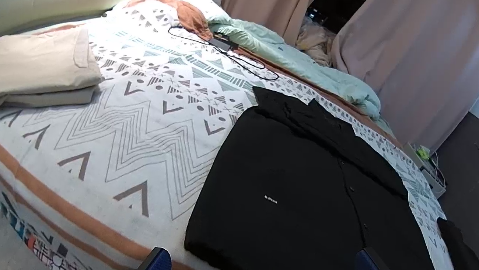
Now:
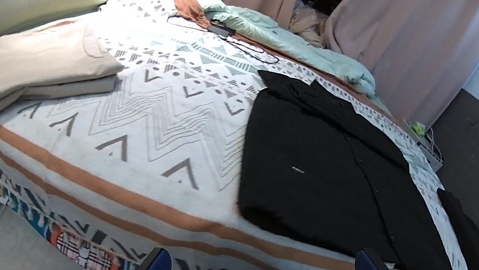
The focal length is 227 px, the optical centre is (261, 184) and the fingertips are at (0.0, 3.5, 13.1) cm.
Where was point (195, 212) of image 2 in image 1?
[141, 241]
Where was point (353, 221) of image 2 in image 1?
[329, 261]
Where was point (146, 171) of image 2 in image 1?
[99, 193]
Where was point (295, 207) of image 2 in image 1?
[254, 245]
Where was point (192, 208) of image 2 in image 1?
[139, 237]
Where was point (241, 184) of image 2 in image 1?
[191, 216]
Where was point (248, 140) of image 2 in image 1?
[216, 164]
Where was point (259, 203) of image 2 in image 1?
[203, 240]
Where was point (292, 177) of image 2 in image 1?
[259, 208]
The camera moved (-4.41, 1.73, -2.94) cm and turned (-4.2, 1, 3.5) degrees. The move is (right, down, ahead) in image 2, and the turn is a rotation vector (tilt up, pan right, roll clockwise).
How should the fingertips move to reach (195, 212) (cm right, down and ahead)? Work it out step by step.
In image 1: (141, 241)
Lens distortion: too large to triangulate
Depth: about 20.9 cm
Right of the camera: about -6.3 cm
Down from the camera: about 2.7 cm
Offset = (right, down, depth) - fingertips = (-6.3, 2.7, 20.9) - (0.0, 3.5, 13.1) = (-6.3, -0.8, 7.8) cm
Between the fingers? no
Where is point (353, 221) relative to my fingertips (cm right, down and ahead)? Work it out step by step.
In image 1: (329, 261)
Lens distortion: too large to triangulate
Depth: about 28.5 cm
Right of the camera: about 12.5 cm
Down from the camera: about 5.1 cm
Offset = (right, down, depth) - fingertips = (12.5, 5.1, 28.5) - (0.0, 3.5, 13.1) = (12.5, 1.6, 15.4) cm
Between the fingers? no
